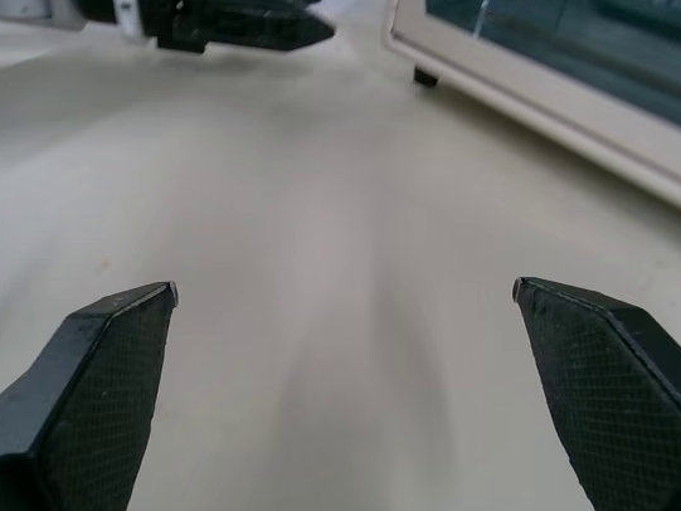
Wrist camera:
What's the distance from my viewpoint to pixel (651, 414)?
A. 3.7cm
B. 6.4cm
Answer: B.
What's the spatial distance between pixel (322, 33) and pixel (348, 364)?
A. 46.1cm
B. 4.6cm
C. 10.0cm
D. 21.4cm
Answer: D.
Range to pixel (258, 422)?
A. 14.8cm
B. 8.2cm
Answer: A.
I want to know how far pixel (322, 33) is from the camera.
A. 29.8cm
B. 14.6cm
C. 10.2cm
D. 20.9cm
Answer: A.
